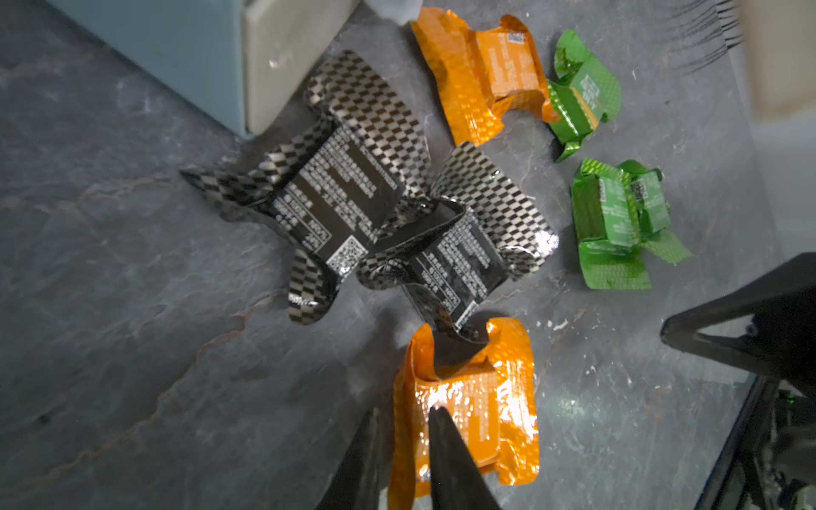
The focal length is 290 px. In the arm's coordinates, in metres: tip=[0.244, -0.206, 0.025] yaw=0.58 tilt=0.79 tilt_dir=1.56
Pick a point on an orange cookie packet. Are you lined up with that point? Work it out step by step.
Orange cookie packet: at (485, 395)
Spot straight below the gripper: (401, 416)
Error right in the image ≈ 0.038 m
Error up in the image ≈ 0.001 m
Image right, in the arm's axes = (cos(yaw), sin(yaw)) = (cos(0.58), sin(0.58)) = (0.836, 0.548)
Image up, in the arm's axes = (-sin(yaw), cos(yaw)) = (-0.548, 0.836)
Move = error right * image right + error up * image up = 0.038 * (0.836, 0.548) + 0.001 * (-0.548, 0.836) = (0.031, 0.022) m
Target = tip + move = (0.244, -0.206) + (0.031, 0.022) = (0.275, -0.184) m
Distance to move = sqrt(0.031^2 + 0.022^2) = 0.038 m
Lined up (within 0.02 m)? 0.038 >= 0.02, so no
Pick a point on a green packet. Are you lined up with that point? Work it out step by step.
Green packet: at (619, 202)
Spot straight below the gripper: (401, 416)
Error right in the image ≈ 0.157 m
Error up in the image ≈ 0.098 m
Image right, in the arm's axes = (cos(yaw), sin(yaw)) = (cos(0.58), sin(0.58)) = (0.836, 0.548)
Image up, in the arm's axes = (-sin(yaw), cos(yaw)) = (-0.548, 0.836)
Move = error right * image right + error up * image up = 0.157 * (0.836, 0.548) + 0.098 * (-0.548, 0.836) = (0.078, 0.168) m
Target = tip + move = (0.244, -0.206) + (0.078, 0.168) = (0.322, -0.038) m
Distance to move = sqrt(0.078^2 + 0.168^2) = 0.185 m
Lined up (within 0.02 m)? 0.185 >= 0.02, so no
